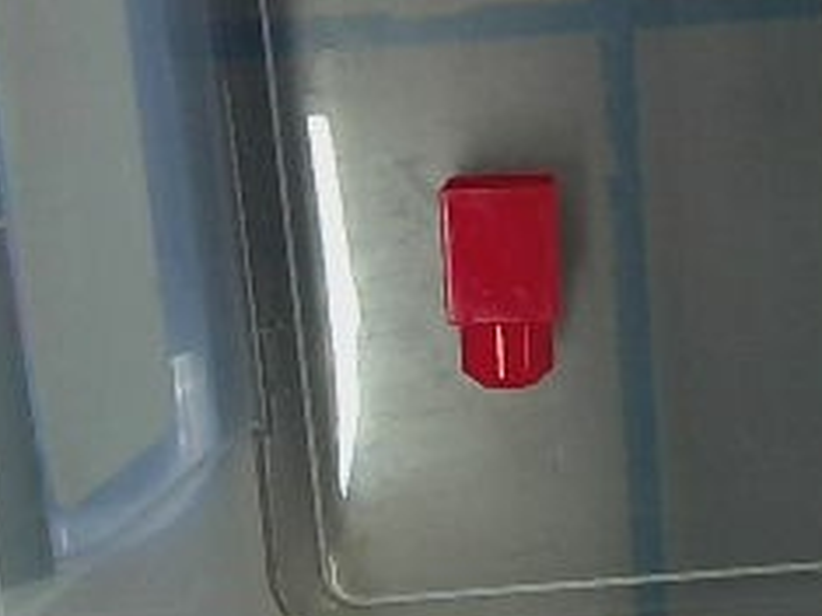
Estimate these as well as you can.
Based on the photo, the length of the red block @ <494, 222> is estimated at 58 mm.
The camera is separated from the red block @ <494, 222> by 430 mm.
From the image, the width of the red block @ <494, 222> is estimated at 30 mm.
